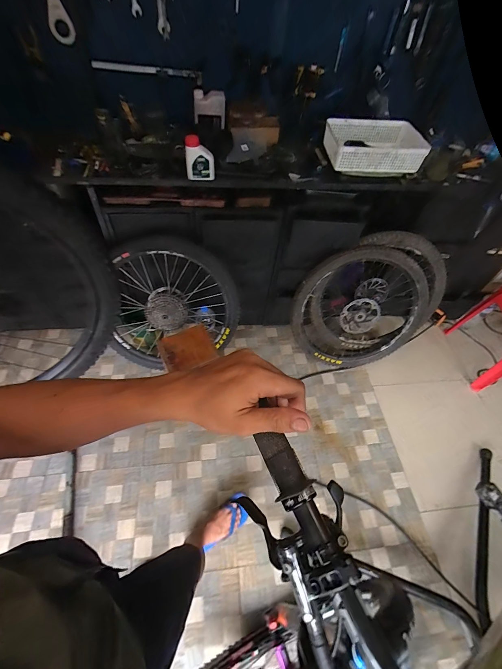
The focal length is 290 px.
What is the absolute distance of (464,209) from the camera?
1250 mm

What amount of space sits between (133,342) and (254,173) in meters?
0.972

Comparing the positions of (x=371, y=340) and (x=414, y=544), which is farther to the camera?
(x=371, y=340)

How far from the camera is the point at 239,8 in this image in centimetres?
96.3

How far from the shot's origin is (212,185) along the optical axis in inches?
42.66

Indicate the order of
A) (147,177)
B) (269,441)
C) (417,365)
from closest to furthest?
(269,441) < (147,177) < (417,365)

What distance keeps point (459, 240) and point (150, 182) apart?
53.32 inches

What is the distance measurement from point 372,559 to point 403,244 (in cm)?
134.9

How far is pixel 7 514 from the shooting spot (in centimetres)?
112.2

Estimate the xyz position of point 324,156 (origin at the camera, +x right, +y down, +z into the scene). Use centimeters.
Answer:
(30.3, -73.6, 121.5)

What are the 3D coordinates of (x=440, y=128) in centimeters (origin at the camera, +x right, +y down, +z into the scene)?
(84.2, -91.7, 131.3)

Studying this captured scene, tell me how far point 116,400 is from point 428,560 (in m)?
1.464

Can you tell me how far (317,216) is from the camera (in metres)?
1.265

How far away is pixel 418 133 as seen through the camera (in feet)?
3.583

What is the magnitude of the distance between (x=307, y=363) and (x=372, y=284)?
533 mm

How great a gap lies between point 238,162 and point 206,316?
2.217ft

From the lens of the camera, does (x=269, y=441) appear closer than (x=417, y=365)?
Yes

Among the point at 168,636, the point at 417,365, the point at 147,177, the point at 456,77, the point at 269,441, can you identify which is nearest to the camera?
the point at 269,441

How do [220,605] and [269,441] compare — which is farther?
[220,605]

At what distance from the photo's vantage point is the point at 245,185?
1.116 metres

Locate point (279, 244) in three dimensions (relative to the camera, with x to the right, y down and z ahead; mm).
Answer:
(126, -397, 1294)

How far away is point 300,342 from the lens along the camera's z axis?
155.3 centimetres

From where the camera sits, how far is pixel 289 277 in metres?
1.455
